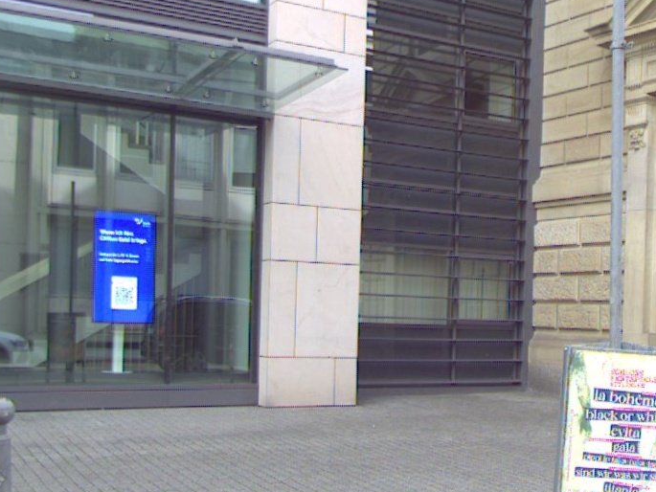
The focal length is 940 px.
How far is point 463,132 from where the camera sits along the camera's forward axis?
13.9m

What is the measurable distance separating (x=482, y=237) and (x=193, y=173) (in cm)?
1970

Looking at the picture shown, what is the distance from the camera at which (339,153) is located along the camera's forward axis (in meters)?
11.8

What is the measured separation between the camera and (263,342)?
1126 centimetres

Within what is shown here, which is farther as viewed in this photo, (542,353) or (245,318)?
(542,353)

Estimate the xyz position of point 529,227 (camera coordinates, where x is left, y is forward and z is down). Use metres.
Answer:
(-3.04, 14.07, -0.27)

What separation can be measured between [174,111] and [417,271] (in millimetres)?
4630

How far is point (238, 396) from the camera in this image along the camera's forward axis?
1135 centimetres

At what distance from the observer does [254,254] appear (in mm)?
11527

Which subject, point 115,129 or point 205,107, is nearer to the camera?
point 205,107

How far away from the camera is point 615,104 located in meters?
4.96

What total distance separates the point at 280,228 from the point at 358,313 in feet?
9.06

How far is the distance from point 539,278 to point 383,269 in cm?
233

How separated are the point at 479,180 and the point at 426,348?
254 centimetres

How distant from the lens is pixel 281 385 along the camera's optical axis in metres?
11.3

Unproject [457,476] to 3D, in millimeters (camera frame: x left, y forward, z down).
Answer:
(-1011, 7183, 1723)

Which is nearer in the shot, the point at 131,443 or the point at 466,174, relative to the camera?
the point at 131,443

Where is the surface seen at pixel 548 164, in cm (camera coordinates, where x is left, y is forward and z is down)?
(-330, 1400, -117)

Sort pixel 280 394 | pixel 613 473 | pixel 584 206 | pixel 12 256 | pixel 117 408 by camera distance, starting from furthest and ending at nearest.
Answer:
pixel 12 256, pixel 584 206, pixel 280 394, pixel 117 408, pixel 613 473

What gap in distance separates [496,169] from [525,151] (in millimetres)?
525

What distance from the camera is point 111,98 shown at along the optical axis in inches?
437

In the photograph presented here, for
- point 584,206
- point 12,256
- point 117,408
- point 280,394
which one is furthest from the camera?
point 12,256

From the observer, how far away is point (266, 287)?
11.3m
